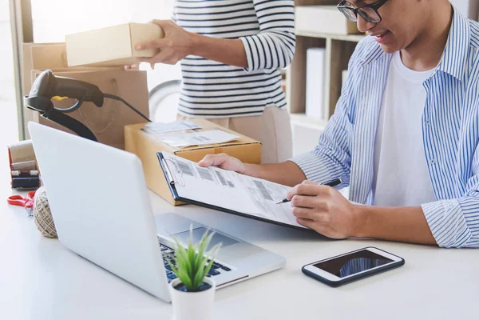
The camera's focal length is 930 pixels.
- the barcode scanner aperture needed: 0.08 metres.
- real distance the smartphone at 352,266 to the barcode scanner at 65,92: 0.68 metres.
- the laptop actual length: 0.34 metres.
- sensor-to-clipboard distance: 1.36 metres.
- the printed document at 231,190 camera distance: 1.41 metres.
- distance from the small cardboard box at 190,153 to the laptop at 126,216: 0.40 metres.
